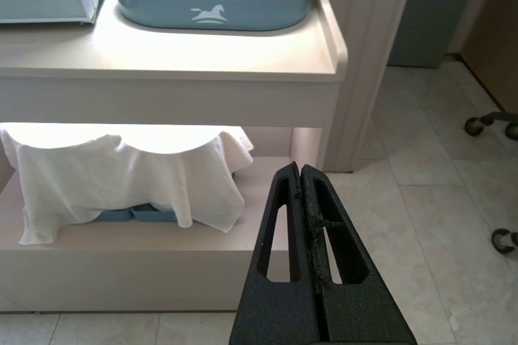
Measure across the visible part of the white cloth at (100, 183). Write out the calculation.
Physical span ≈ 47.2 cm
Edge pixels: (20, 183), (234, 183)
Apparent span = 234 - 20 = 214 px
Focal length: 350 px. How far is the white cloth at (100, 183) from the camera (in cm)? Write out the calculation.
Depth = focal length * physical span / apparent span = 350 * 47.2 / 214 = 77.2 cm
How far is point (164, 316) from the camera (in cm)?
112.3
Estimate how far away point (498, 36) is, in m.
1.951
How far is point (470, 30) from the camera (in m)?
2.170
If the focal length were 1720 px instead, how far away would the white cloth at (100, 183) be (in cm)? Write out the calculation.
Depth = focal length * physical span / apparent span = 1720 * 47.2 / 214 = 379.4 cm
